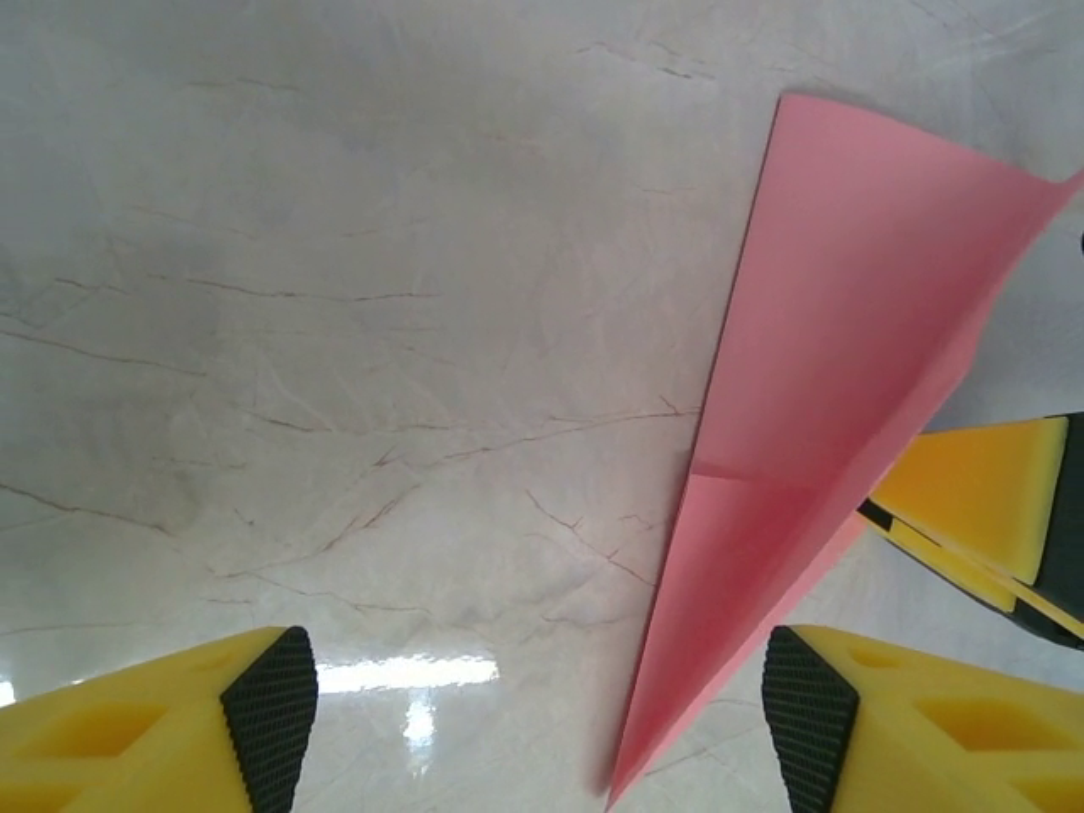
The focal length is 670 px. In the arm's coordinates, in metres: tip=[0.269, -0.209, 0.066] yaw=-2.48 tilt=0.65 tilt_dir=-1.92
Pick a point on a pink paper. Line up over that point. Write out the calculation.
Pink paper: at (847, 371)
Going straight down, the gripper lands at: (400, 557)
Error right in the image ≈ 0.139 m
Error up in the image ≈ 0.031 m
Image right, in the arm's axes = (cos(yaw), sin(yaw)) = (cos(-2.48), sin(-2.48)) = (-0.789, -0.614)
Image up, in the arm's axes = (-sin(yaw), cos(yaw)) = (0.614, -0.789)
Move = error right × image right + error up × image up = 0.139 × (-0.789, -0.614) + 0.031 × (0.614, -0.789) = (-0.091, -0.110) m
Goal = tip + move = (0.269, -0.209) + (-0.091, -0.110) = (0.178, -0.319) m
Length of the move = √((-0.091)² + (-0.110)²) = 0.143 m
Lined up to begin with (within 0.02 m)? 0.143 ≥ 0.02, so no
